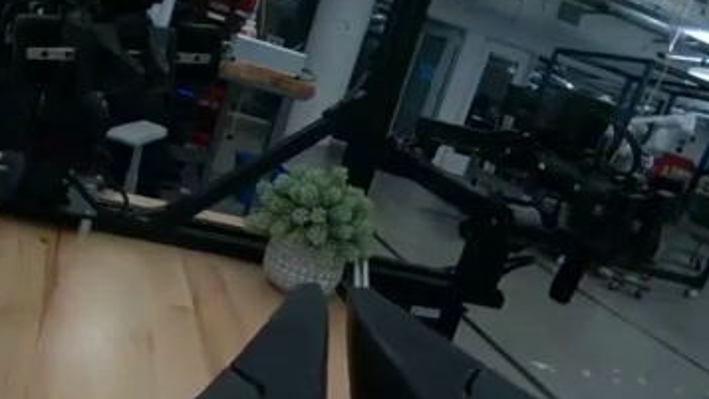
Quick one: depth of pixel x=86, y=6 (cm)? Approximately 57.5 cm.
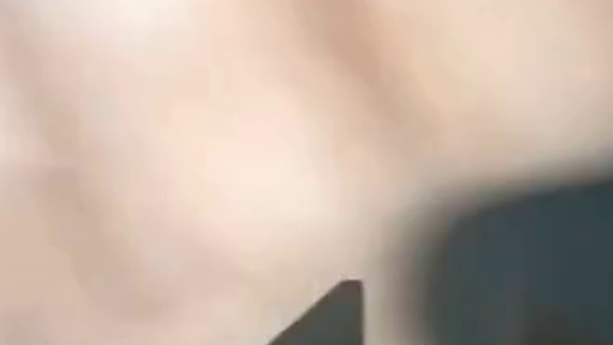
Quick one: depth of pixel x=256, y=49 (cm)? Approximately 24.5 cm.
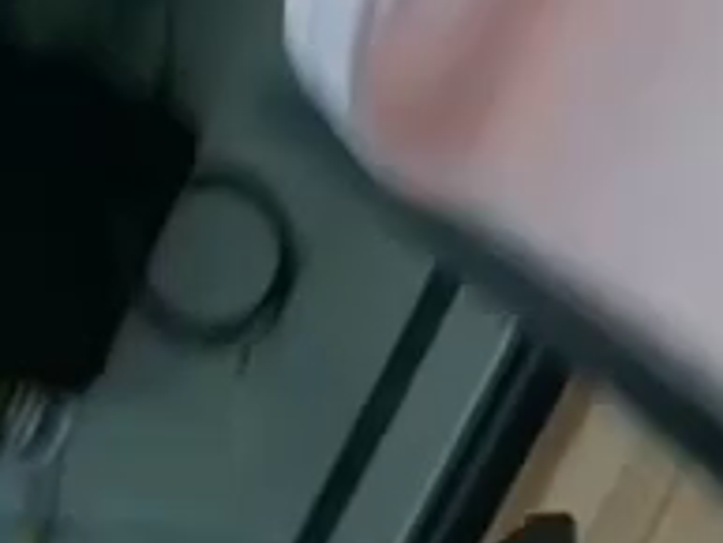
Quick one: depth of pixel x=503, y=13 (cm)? Approximately 24.4 cm.
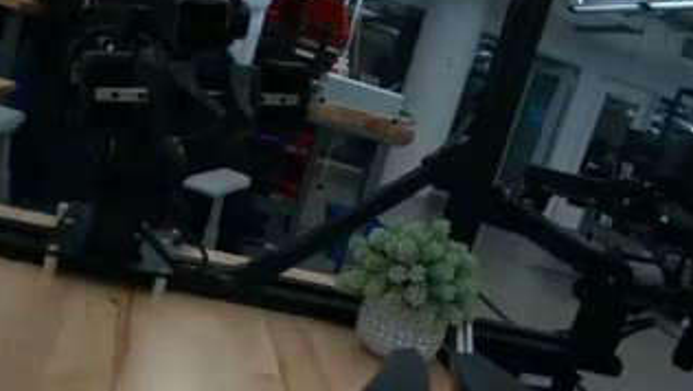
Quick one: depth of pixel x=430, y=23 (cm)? Approximately 548.6 cm.
